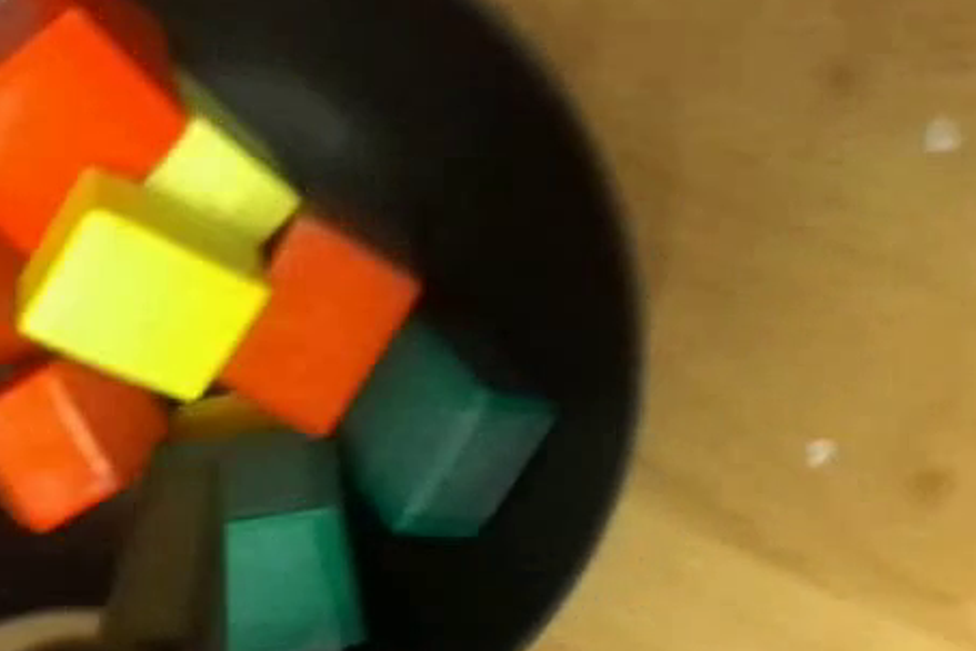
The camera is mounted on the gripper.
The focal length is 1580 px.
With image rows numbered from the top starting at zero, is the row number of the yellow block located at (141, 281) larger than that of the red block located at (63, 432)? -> No
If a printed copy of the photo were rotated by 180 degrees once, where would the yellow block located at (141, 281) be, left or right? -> Right
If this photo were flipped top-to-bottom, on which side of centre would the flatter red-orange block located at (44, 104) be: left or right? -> Left
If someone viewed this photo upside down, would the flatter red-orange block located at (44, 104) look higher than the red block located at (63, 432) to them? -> No
